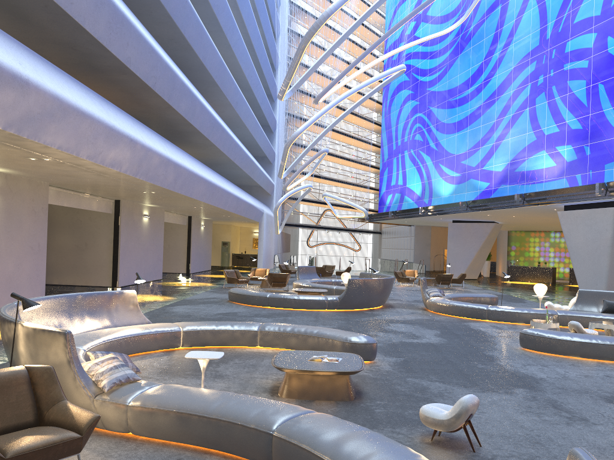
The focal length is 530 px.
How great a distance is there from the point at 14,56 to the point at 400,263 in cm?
4926

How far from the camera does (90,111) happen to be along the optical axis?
33.2 ft

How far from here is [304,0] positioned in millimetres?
50996

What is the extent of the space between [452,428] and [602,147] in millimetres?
21524

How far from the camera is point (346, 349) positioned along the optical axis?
8640mm

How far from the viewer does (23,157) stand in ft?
35.1

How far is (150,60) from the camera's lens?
13546mm

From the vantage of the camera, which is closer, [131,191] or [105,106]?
[105,106]

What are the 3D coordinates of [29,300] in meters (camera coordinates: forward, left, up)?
(5.35, 2.79, -0.53)

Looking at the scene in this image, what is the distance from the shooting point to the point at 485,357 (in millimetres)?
9527

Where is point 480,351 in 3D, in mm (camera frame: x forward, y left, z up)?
(10032, -3277, -1961)

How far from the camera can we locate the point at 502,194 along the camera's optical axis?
29002mm

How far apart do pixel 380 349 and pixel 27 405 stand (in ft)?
21.8

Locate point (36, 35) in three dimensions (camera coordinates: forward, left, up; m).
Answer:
(12.84, 6.52, 5.14)

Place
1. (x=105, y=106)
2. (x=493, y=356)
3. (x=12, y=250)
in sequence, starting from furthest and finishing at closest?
(x=12, y=250) → (x=105, y=106) → (x=493, y=356)

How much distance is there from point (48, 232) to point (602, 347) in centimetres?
1936

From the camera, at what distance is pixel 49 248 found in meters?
20.9

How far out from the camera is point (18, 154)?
10.3 m

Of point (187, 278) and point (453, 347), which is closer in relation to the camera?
point (453, 347)

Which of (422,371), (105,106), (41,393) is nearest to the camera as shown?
(41,393)

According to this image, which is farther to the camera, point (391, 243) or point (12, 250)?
point (391, 243)

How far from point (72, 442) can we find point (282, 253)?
48485mm

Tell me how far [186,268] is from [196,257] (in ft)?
4.97
